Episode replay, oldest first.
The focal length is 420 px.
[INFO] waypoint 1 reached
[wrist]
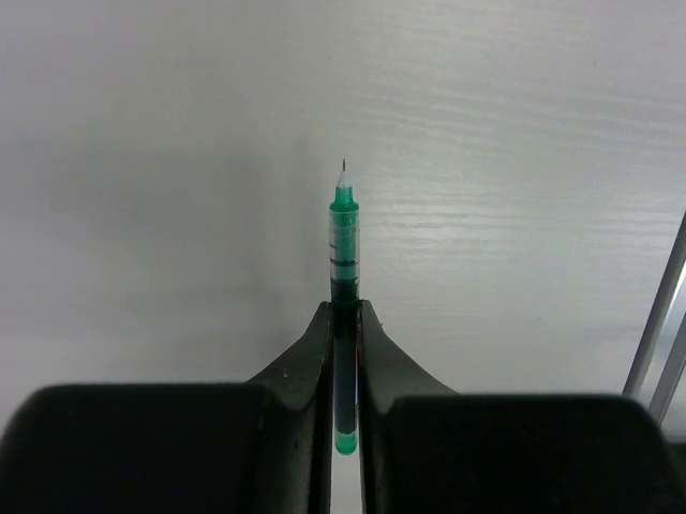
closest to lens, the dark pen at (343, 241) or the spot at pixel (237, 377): the dark pen at (343, 241)
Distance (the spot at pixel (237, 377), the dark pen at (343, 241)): 9.4 centimetres
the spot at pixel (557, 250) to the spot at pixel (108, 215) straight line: 18.0 centimetres
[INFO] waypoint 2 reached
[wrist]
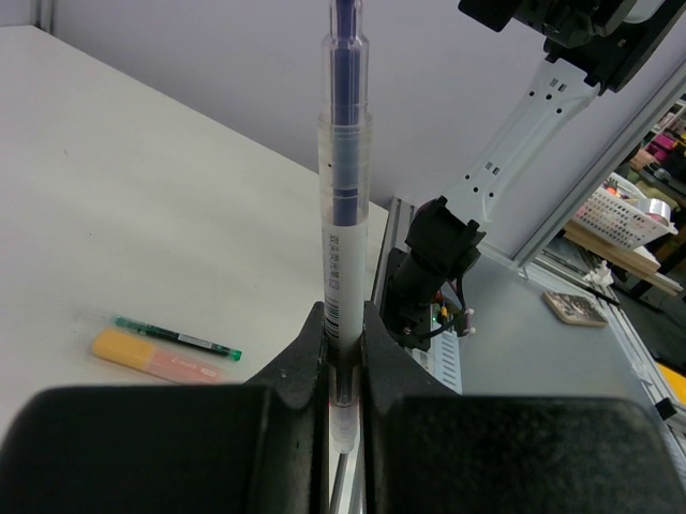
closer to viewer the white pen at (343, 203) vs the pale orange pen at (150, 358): the white pen
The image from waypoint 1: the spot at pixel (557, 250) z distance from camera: 17.6 centimetres
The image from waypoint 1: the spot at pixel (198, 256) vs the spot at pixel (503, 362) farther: the spot at pixel (503, 362)
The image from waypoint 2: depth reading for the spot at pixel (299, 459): 6.3 centimetres
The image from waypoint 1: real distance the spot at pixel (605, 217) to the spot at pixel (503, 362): 7.6 centimetres
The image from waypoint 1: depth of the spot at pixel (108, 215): 15.8 centimetres
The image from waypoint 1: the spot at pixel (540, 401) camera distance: 3.4 centimetres
